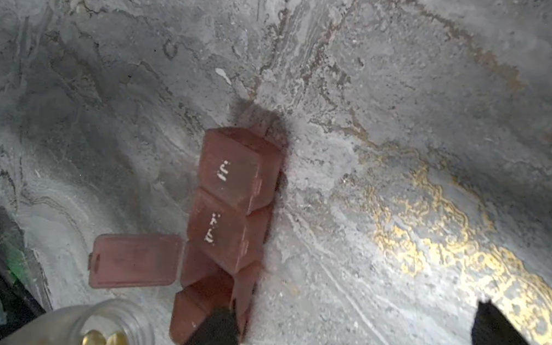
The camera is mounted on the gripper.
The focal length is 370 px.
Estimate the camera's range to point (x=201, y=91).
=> 225 millimetres
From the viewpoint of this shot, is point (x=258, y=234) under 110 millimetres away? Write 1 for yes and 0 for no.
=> 0
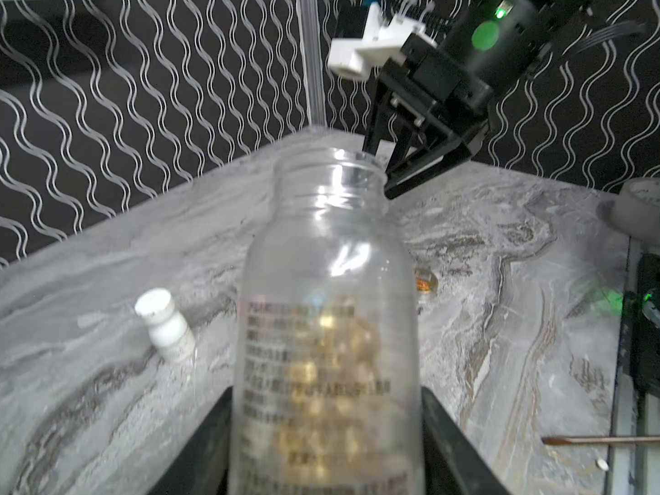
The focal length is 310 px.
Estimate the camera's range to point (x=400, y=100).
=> 193 millimetres
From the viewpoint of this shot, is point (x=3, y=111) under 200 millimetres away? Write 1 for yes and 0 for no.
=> 0
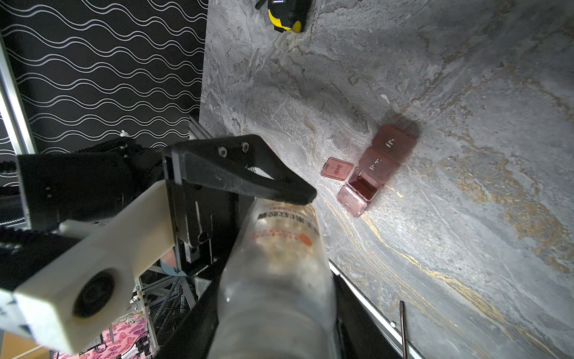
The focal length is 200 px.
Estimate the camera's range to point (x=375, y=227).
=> 274 millimetres
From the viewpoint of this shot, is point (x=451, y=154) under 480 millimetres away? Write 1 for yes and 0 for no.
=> 1
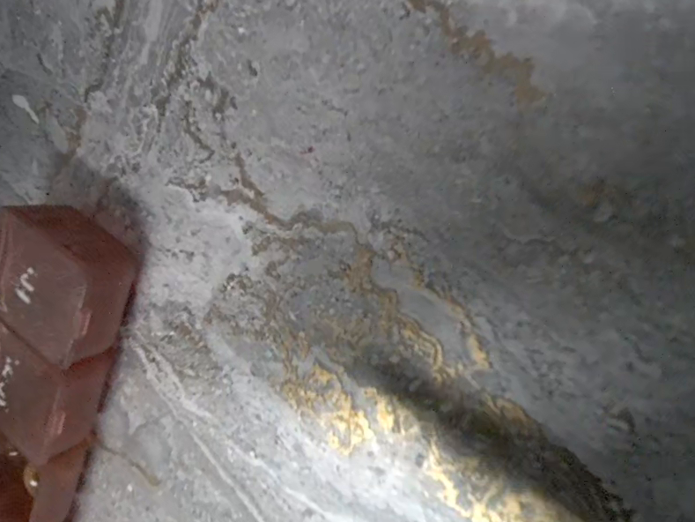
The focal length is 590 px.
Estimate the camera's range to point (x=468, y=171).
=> 116 millimetres
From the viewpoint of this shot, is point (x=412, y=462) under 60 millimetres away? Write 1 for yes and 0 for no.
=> 0
